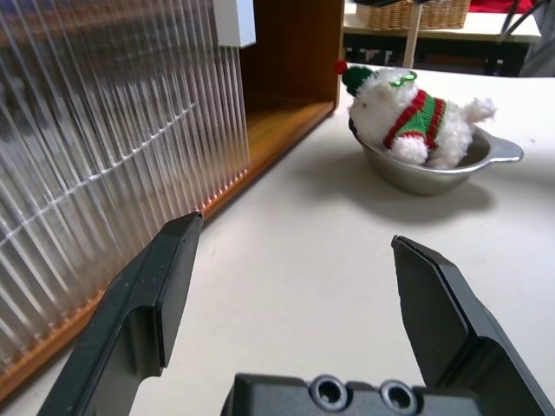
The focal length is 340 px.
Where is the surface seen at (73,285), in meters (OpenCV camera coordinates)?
(-0.117, 0.044, 0.193)

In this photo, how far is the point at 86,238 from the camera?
0.192 m

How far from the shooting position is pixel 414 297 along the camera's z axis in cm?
9.5

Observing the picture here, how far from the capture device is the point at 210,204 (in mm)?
275

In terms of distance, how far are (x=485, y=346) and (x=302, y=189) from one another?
0.262 meters

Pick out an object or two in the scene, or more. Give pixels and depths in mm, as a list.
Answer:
- wicker basket (408, 13): 832 mm

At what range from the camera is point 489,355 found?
2.74 inches

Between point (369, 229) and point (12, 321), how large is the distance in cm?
23.8

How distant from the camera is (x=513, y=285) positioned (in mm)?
227

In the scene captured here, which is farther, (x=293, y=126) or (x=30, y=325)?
(x=293, y=126)

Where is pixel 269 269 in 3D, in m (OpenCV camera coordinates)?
(-0.006, 0.044, 0.249)

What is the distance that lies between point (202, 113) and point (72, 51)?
0.095 meters

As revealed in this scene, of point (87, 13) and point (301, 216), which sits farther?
point (301, 216)

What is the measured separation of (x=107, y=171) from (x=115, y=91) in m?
0.044

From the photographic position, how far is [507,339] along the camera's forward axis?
69 mm

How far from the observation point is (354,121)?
0.322m

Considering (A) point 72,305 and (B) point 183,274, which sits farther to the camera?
(A) point 72,305

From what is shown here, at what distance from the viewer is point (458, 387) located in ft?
0.249
